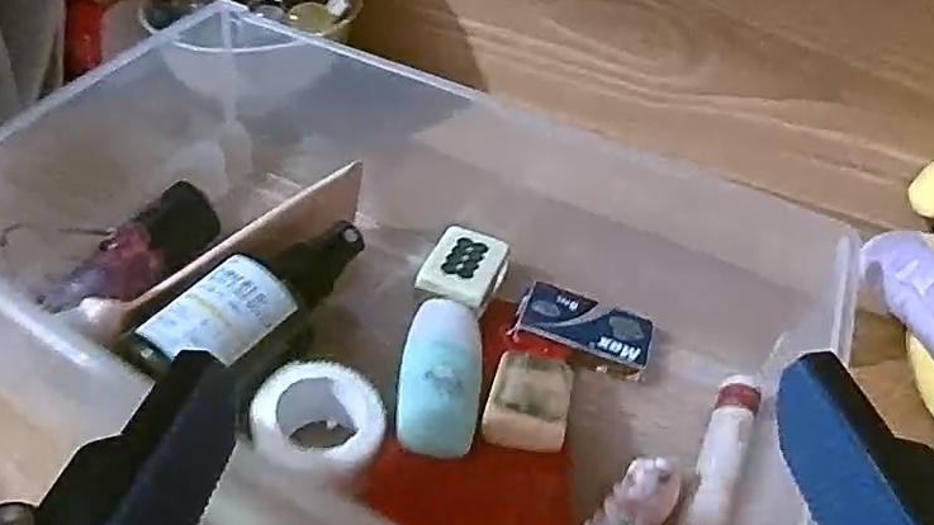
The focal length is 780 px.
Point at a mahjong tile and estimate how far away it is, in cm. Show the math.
Pixel: (463, 264)
Edges: (428, 254), (500, 279)
Apparent size = sqrt((500 - 428)^2 + (279 - 254)^2) = 76 px
Real size ≈ 2.8 cm
Depth = focal length * real size / apparent size = 780 * 2.8 / 76 = 28.7 cm
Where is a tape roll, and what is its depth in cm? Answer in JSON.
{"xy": [317, 410], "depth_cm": 22.3}
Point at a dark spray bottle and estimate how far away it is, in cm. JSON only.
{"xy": [238, 302], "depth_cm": 21.9}
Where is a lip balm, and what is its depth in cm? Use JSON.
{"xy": [722, 441], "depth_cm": 23.5}
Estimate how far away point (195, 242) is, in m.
0.27
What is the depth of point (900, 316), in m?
0.23
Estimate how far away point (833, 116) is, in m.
0.35
